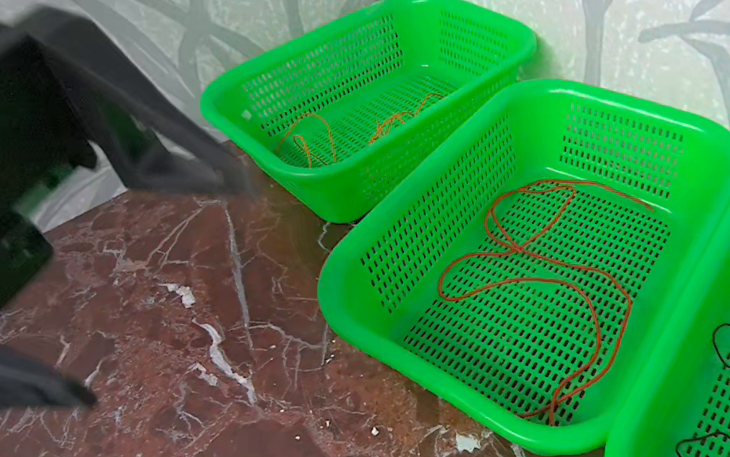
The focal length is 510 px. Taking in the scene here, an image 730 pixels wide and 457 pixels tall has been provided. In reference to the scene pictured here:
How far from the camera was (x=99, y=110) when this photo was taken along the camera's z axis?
0.721 ft

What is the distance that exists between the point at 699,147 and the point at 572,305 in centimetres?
19.8

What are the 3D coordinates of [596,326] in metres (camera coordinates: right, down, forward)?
(0.212, 0.084, 0.430)

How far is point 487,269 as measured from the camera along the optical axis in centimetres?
50.9

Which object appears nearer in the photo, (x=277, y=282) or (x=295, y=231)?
(x=277, y=282)

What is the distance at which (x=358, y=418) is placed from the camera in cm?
43.7

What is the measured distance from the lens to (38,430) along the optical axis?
0.51 meters

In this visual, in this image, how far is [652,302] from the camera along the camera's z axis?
0.43 metres

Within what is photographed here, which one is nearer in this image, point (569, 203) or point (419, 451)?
point (419, 451)

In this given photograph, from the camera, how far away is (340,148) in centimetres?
71.3

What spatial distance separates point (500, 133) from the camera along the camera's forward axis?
1.807ft

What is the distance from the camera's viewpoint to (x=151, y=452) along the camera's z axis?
1.526ft

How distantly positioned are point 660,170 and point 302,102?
1.569 ft

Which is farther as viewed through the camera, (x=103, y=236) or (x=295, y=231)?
(x=103, y=236)

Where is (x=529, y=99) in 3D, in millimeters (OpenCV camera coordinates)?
(185, -134, 558)

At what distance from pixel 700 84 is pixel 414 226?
0.34 metres

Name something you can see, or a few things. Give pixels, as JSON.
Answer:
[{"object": "orange cable", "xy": [310, 139]}, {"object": "red cable", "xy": [530, 270]}]

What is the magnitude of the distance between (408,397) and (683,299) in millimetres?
239
